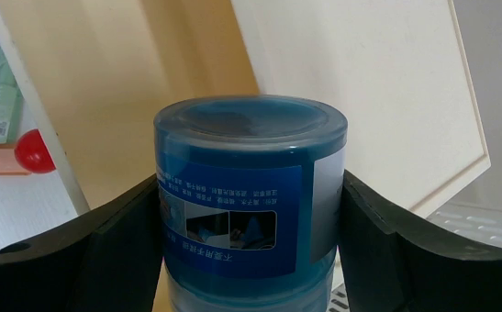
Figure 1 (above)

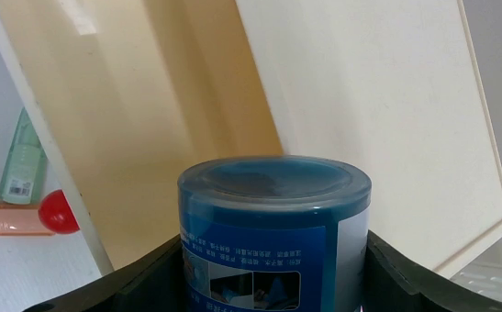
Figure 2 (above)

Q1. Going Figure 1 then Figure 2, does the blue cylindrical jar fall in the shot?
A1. yes

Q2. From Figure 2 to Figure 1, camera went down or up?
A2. down

